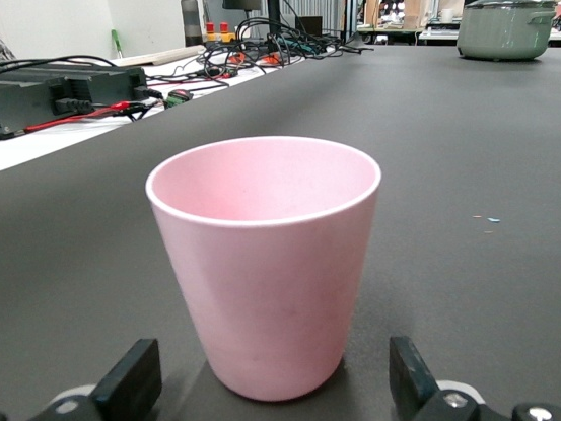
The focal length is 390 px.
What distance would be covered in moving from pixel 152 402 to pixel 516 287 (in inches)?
7.06

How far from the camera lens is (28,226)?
0.917 feet

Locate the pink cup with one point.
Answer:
(266, 262)

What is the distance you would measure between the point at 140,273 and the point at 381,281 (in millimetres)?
133

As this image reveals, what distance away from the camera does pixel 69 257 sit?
24.1 centimetres

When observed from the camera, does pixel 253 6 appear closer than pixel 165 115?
No

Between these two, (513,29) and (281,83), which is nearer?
(281,83)

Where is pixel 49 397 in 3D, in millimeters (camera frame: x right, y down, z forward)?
(-88, 71, 152)

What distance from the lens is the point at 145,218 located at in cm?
28.4

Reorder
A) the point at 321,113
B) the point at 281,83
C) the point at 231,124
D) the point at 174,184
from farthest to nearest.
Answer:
1. the point at 281,83
2. the point at 321,113
3. the point at 231,124
4. the point at 174,184

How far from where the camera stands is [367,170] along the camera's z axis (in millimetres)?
133

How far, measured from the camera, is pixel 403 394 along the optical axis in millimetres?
129

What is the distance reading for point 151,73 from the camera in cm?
101.9

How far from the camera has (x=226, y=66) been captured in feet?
3.40

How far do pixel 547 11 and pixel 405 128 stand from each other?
0.86m

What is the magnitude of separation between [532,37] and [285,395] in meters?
1.22

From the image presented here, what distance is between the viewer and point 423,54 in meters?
1.29

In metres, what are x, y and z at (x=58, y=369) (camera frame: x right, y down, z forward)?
(-0.090, 0.065, 0.163)
